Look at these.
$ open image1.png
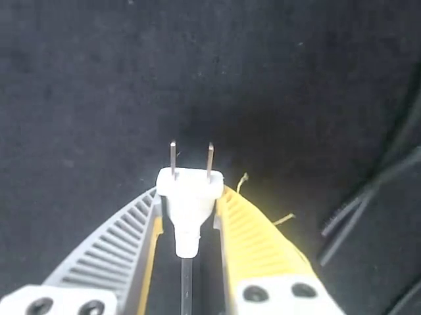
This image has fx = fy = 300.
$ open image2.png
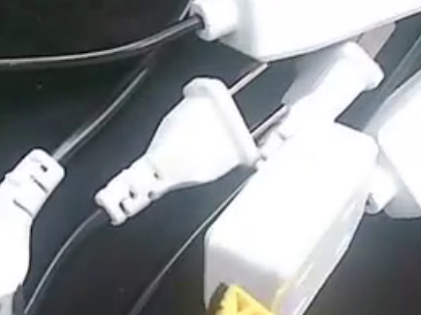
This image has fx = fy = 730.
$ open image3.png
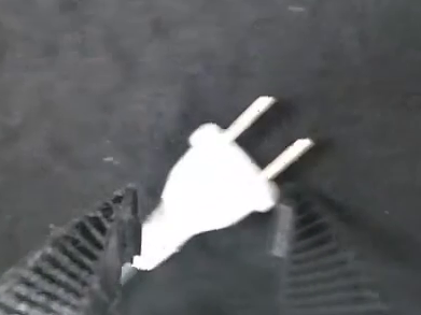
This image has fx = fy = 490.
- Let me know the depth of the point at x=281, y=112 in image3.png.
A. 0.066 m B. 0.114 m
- B
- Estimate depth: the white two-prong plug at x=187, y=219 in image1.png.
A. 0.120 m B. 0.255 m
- A
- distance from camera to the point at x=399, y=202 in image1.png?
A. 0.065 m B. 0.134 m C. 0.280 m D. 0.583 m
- B
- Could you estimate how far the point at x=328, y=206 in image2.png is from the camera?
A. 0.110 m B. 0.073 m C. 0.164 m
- C
